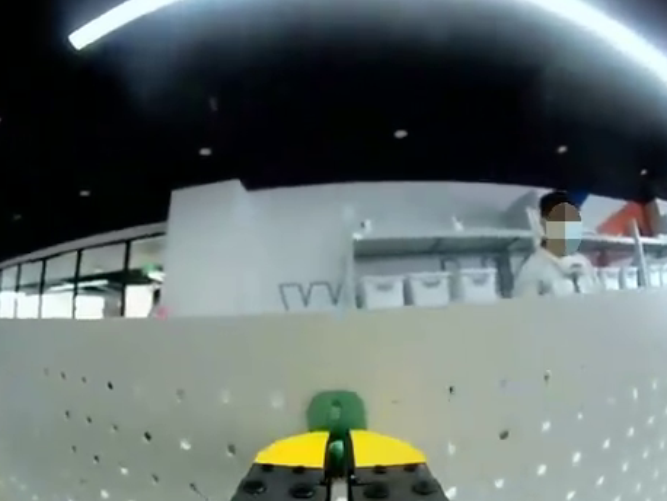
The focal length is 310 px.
Q1. Distance from camera to the person at x=552, y=258: does it exceed 5 ft? True or false?
A1. False.

Q2. Need depth of pixel x=380, y=61 from the camera.
A2. Pixel x=380, y=61 is at a depth of 6 ft.

Q3. How much distance separates the camera from pixel x=388, y=252?
A3. Measured from the camera, pixel x=388, y=252 is 8 ft away.

Q4. Would you say the plate at x=522, y=409 lies more than 0.28 ft from where the camera is? True or false?
A4. True.

Q5. is pixel x=508, y=77 nearer to camera compared to the small green hook at x=335, y=409
True or false?
A5. False.

Q6. Find how much deeper pixel x=583, y=149 is than pixel x=133, y=469 in this image.
A6. Measured from the camera, pixel x=583, y=149 sits behind pixel x=133, y=469 by 7 ft.

Q7. Tell me the distance between the camera and pixel x=147, y=220.
A7. By my estimate, pixel x=147, y=220 is 10 ft from the camera.

Q8. How far would I have to move to get from the person at x=552, y=258 to the plate at x=522, y=409 in a straight line?
A8. The estimated distance from the plate at x=522, y=409 to the person at x=552, y=258 is 4 ft.

